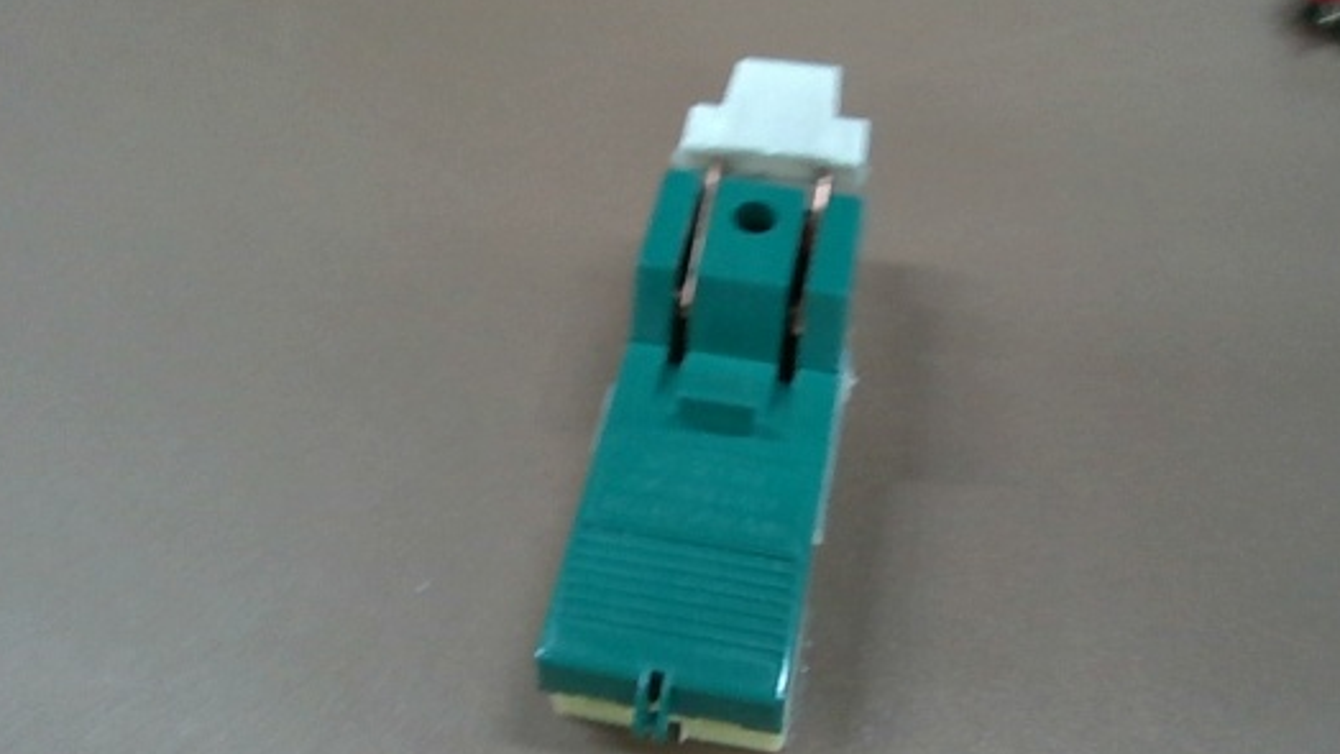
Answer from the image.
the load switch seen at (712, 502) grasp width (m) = 0.04
